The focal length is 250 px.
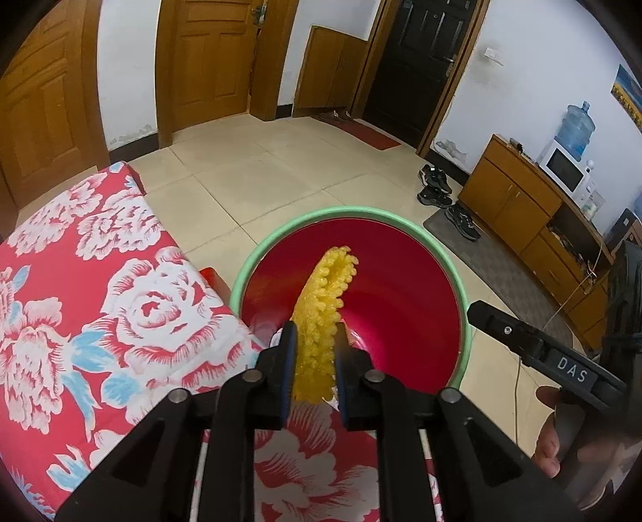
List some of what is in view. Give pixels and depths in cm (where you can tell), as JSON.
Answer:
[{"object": "water jug", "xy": [575, 129]}, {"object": "wooden cabinet", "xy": [522, 200], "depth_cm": 107.2}, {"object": "yellow foam net sleeve", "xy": [321, 314]}, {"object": "red bin", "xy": [405, 321], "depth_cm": 34.3}, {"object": "white microwave", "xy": [562, 171]}]

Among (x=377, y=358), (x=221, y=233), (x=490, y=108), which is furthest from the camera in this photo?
(x=490, y=108)

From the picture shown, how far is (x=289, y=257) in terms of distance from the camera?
0.288 m

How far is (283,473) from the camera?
98 mm

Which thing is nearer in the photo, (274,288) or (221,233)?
(274,288)

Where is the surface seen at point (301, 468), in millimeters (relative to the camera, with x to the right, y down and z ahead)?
(-9, 112, 102)

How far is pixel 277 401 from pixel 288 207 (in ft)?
3.553

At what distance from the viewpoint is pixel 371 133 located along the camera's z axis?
6.629ft

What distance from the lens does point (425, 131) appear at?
1.833m

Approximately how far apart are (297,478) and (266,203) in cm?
109.1

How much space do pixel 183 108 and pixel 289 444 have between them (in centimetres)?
200.2

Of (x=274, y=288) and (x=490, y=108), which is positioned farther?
(x=490, y=108)

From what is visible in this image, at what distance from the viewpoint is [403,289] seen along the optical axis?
32.4cm

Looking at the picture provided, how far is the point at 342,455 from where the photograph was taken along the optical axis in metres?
0.110

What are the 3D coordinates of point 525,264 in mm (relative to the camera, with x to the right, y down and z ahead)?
(1402, -7, 1232)

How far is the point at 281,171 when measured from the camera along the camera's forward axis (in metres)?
1.282

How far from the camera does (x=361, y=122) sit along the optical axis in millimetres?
2185

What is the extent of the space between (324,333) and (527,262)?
1.749m
